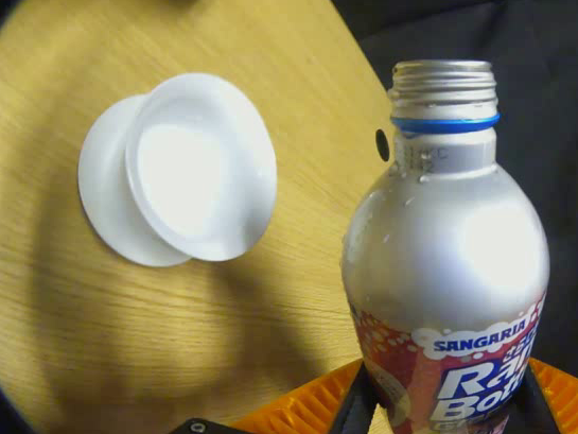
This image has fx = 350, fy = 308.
Point (503,370) — depth? Use a full sentence.
=> Point (503,370) appears at a camera distance of 7.5 cm.
distance camera point (556,257)
Use a full sentence.
=> The camera is separated from point (556,257) by 35.1 cm.
Depth-wise, point (291,406) or point (511,280): which comes first? Use a full sentence.
=> Point (291,406) and point (511,280) differ in depth, and the closer of them is point (511,280).
Relative to the camera, is point (407,400) nearer than point (536,308)?
=> No
How far into the scene is point (188,324), counting from the camera? Use a full sentence.
=> The distance between the lens and point (188,324) is 20.5 cm.
So how far is point (536,308) from point (291,406)? Use a full sentence.
=> Measured point to point, point (536,308) and point (291,406) are 9.1 cm apart.
